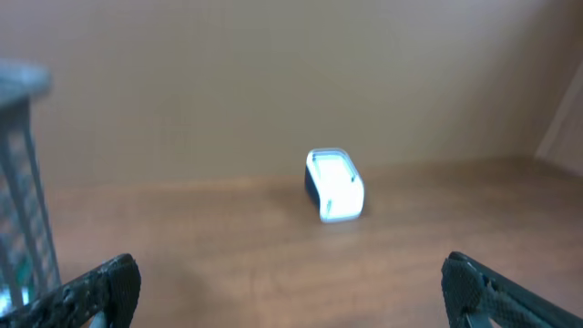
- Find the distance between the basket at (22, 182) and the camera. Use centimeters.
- 24.6 cm.
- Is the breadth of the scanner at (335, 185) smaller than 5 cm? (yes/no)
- No.
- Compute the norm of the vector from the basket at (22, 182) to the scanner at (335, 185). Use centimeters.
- 42.8 cm.
